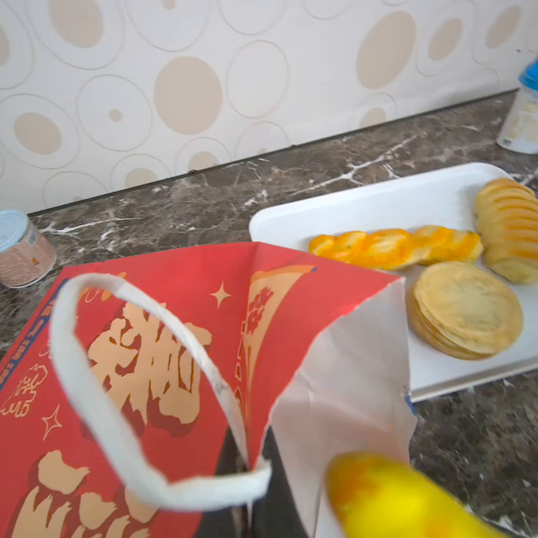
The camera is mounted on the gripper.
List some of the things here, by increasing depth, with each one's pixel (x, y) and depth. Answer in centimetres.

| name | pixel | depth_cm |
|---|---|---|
| yellow bread | [459, 305] | 28.1 |
| yellow bread | [390, 249] | 35.3 |

